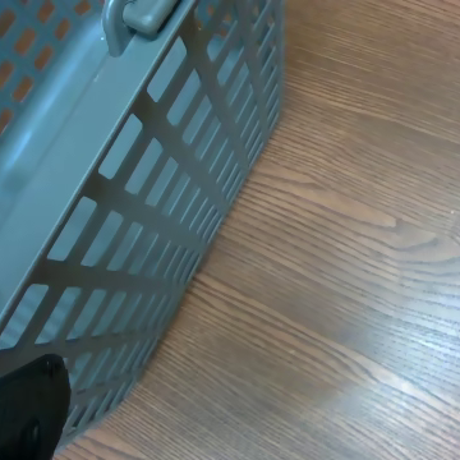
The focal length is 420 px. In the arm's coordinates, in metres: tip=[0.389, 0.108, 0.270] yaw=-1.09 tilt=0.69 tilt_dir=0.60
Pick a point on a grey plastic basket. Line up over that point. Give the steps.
Grey plastic basket: pixel (70, 132)
Where the gripper would land: (309, 342)
Error right in the picture ≈ -0.068 m
Error up in the picture ≈ 0.071 m
Picture right, in the arm's axes = (cos(yaw), sin(yaw)) = (cos(-1.09), sin(-1.09)) = (0.462, -0.887)
Picture up, in the arm's axes = (-sin(yaw), cos(yaw)) = (0.887, 0.462)
Move = error right * picture right + error up * picture up = -0.068 * (0.462, -0.887) + 0.071 * (0.887, 0.462) = (0.032, 0.093) m
New position = tip + move = (0.389, 0.108) + (0.032, 0.093) = (0.421, 0.201) m
Length of the move = sqrt(0.032^2 + 0.093^2) = 0.098 m
Lined up before the move (within 0.02 m)? 0.098 >= 0.02, so no
